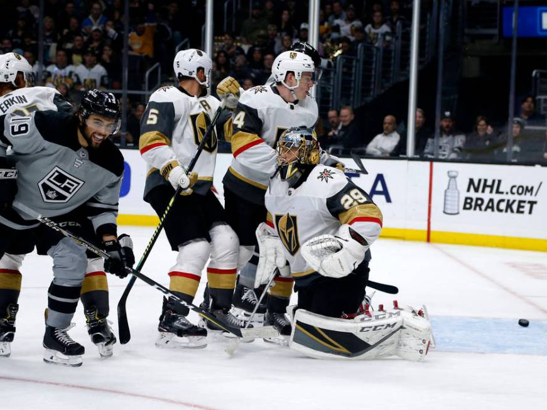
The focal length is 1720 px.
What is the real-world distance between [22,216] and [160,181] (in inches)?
46.8

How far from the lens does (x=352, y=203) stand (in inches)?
240

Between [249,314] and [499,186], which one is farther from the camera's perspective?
[499,186]

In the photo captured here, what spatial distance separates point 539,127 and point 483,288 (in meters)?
5.17

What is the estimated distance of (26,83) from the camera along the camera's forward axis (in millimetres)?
7223

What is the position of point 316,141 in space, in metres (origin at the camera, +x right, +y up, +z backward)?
(0.16, 0.24, -6.47)

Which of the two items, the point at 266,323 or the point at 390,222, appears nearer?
the point at 266,323

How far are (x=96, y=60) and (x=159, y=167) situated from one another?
11094 millimetres

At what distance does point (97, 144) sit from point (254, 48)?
12026mm

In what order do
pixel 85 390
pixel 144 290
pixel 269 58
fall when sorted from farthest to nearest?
pixel 269 58
pixel 144 290
pixel 85 390

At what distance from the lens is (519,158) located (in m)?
14.6

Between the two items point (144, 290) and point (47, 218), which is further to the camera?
point (144, 290)

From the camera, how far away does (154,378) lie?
5812 mm

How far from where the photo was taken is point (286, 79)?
7.39 m

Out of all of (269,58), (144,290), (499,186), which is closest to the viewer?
(144,290)

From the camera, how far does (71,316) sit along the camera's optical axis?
6205 mm

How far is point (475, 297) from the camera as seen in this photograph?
9570 millimetres

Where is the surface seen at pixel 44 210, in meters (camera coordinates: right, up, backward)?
(-0.81, -0.02, -6.09)

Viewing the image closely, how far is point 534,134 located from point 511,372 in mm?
8757

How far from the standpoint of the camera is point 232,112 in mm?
7533

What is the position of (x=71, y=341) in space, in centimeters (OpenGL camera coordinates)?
(-71, -48, -608)

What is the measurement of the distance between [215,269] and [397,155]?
7.96m

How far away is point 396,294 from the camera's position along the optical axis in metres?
9.57
